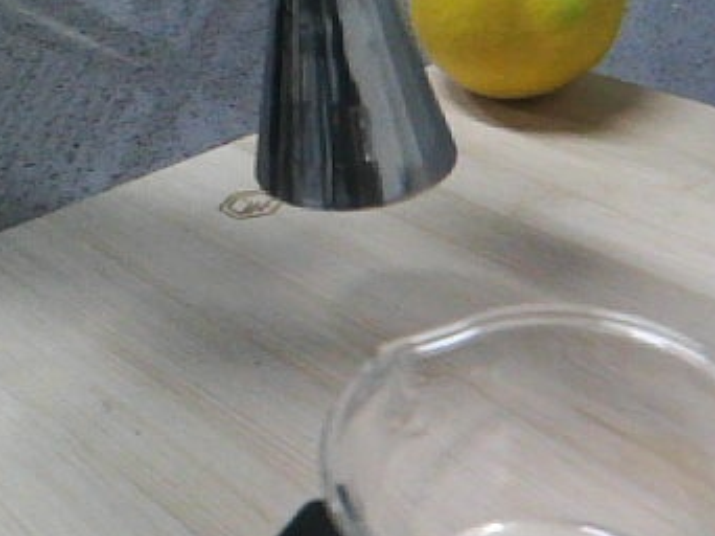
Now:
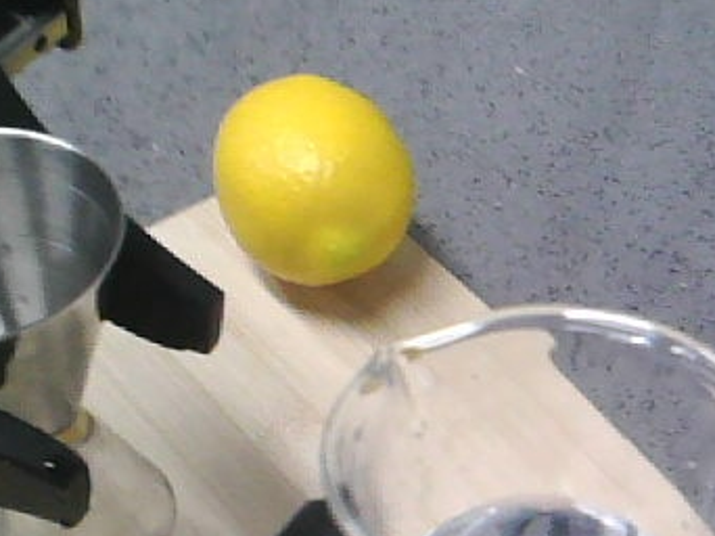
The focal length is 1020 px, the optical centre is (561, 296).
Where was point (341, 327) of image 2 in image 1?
[566, 136]
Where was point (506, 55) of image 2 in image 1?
out of view
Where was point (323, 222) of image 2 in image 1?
out of view
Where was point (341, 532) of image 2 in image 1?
on the gripper
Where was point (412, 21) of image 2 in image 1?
out of view
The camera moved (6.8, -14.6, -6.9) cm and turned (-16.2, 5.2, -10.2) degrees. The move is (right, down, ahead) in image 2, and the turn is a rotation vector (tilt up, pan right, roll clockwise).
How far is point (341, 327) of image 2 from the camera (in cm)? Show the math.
Match in image 1: (566, 136)
Lens distortion: small
Corrected for the turn = (566, 136) rotated by (16.2, -5.2, 10.2) degrees = (528, -186)
Shift in y = -186 - 327 = -513 px
Pixels from centre = -186 - 296 = -482 px
Depth = (focal length · move down - pixels from centre · move ahead) / shift = (1020 · (-14.6) - (-482) · (-6.9)) / (-513) = (-14892 - 3325.8) / (-513) = -18217.8 / (-513) = 35.5 cm
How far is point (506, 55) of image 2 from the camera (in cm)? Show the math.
Match in image 1: out of view, so can't triangulate
Estimated depth ≈ 50.2 cm
